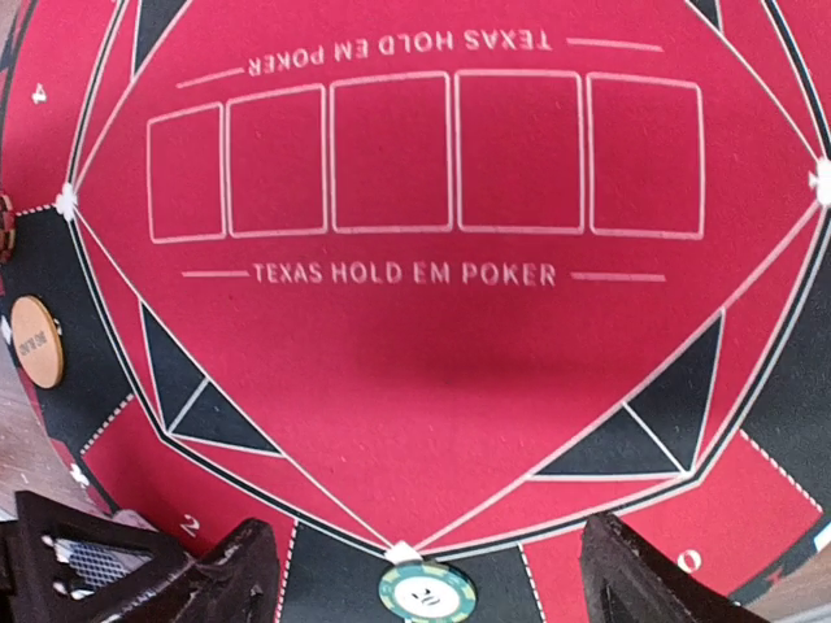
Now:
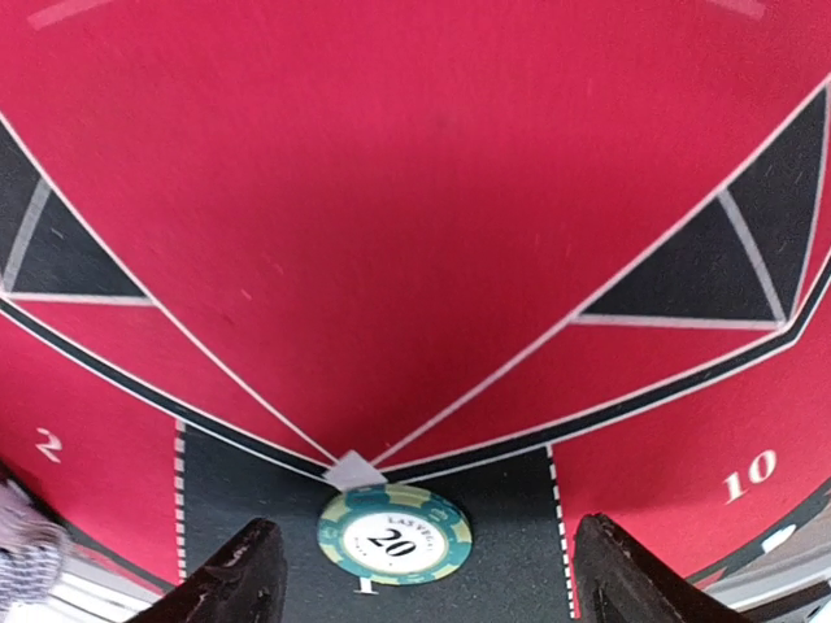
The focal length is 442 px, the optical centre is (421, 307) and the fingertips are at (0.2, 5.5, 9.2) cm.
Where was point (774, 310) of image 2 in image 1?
[676, 466]
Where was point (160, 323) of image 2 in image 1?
[288, 467]
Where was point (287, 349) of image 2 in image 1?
[365, 486]
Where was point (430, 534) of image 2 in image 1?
[449, 592]
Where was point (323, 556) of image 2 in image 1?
[382, 604]
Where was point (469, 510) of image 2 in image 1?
[474, 580]
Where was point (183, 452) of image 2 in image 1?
[295, 537]
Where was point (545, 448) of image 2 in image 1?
[518, 546]
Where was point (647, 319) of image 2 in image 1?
[577, 477]
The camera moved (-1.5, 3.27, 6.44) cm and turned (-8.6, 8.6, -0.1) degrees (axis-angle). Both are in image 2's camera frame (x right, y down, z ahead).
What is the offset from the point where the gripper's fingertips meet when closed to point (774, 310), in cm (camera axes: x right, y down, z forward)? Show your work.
Match in image 1: (676, 466)
Lens distortion: too large to triangulate
Depth by eye: about 7.9 cm
Right of the camera: about 8.1 cm
Down from the camera: about 0.1 cm
From the fingertips = (right, down, depth) - fingertips = (8.1, 0.1, 7.9) - (0.2, 5.5, 9.2) = (7.9, -5.4, -1.3) cm
Between the fingers? no
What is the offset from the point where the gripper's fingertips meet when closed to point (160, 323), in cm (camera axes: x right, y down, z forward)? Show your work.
Match in image 1: (288, 467)
Lens distortion: too large to triangulate
Depth by eye: about 8.4 cm
Right of the camera: about -5.7 cm
Down from the camera: about 0.3 cm
From the fingertips = (right, down, depth) - fingertips = (-5.7, 0.3, 8.4) - (0.2, 5.5, 9.2) = (-5.9, -5.2, -0.8) cm
Between the fingers? no
